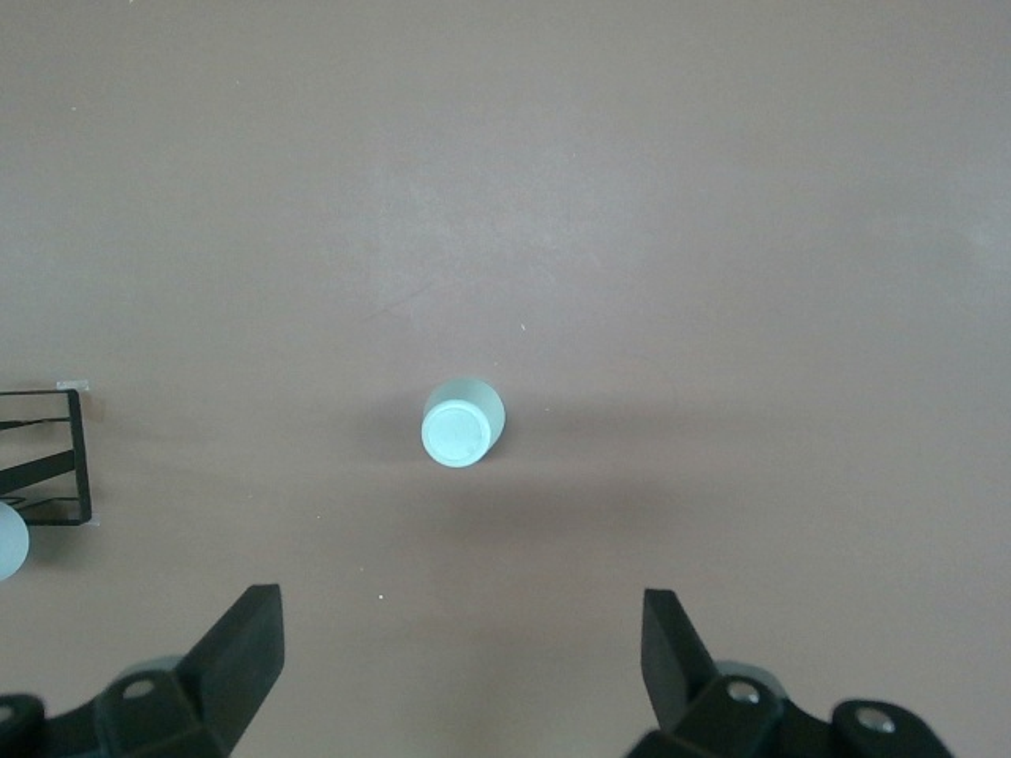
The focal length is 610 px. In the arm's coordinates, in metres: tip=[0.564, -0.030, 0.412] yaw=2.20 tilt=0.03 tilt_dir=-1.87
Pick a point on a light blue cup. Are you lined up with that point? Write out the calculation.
Light blue cup: at (465, 411)
Going straight down, the gripper lands at: (503, 407)
Error right in the image ~ -0.028 m
Error up in the image ~ 0.008 m
Image right, in the arm's axes = (cos(yaw), sin(yaw)) = (cos(2.20), sin(2.20)) = (-0.589, 0.808)
Image up, in the arm's axes = (-sin(yaw), cos(yaw)) = (-0.808, -0.589)
Move = error right * image right + error up * image up = -0.028 * (-0.589, 0.808) + 0.008 * (-0.808, -0.589) = (0.010, -0.027) m
Goal = tip + move = (0.564, -0.030) + (0.010, -0.027) = (0.574, -0.057) m
Length of the move = sqrt(0.010**2 + (-0.027)**2) = 0.029 m
Lined up (within 0.02 m)? 0.029 >= 0.02, so no
